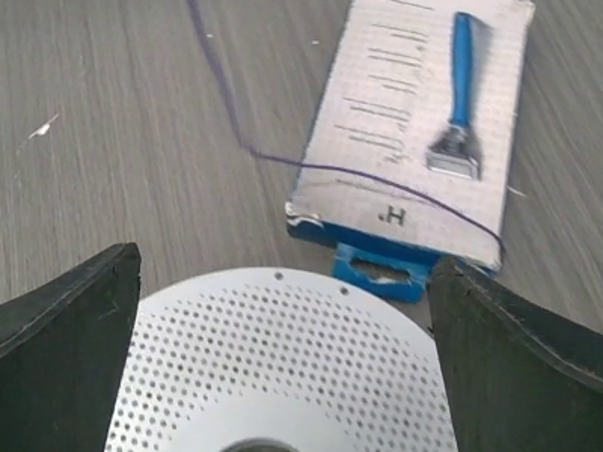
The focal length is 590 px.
The camera sees the round white plastic spool at x=291, y=359 at a depth of 25.0 centimetres.
